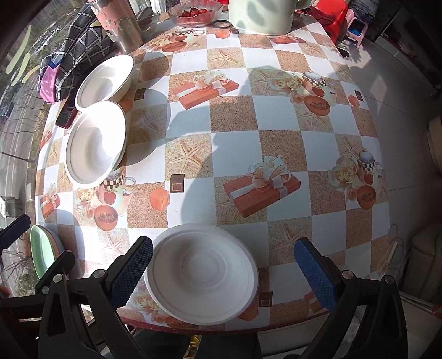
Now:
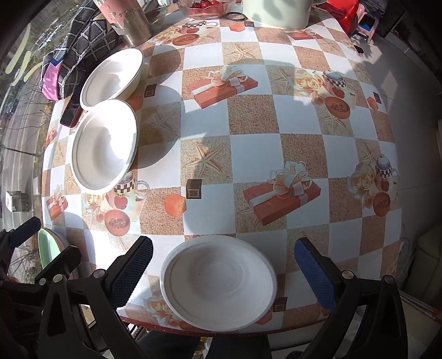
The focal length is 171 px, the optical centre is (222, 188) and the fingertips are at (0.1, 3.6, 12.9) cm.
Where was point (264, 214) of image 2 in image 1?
[244, 207]
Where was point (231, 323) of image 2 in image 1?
[215, 317]
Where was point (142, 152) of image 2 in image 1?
[130, 151]
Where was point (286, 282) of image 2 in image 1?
[270, 276]
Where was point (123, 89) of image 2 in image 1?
[115, 92]
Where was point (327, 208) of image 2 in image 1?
[308, 201]
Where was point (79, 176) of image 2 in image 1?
[72, 173]
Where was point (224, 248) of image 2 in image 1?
[205, 239]
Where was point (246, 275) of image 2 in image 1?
[228, 267]
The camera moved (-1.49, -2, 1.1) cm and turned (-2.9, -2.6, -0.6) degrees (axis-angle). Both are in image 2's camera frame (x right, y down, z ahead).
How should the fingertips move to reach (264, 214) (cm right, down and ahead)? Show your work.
In image 1: (244, 207)
Lens distortion: too large to triangulate
Estimated depth ≈ 21.3 cm
Right of the camera ≈ 5.3 cm
Down from the camera ≈ 3.4 cm
Offset = (right, down, depth) − fingertips = (5.3, 3.4, 21.3) − (0.1, 3.6, 12.9) = (5.2, -0.2, 8.4) cm
Between the fingers? no
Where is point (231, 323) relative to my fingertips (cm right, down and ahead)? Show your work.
In image 1: (215, 317)
Lens distortion: too large to triangulate
Estimated depth ≈ 16.6 cm
Right of the camera ≈ 1.1 cm
Down from the camera ≈ 17.0 cm
Offset = (right, down, depth) − fingertips = (1.1, 17.0, 16.6) − (0.1, 3.6, 12.9) = (1.0, 13.4, 3.7) cm
Between the fingers? no
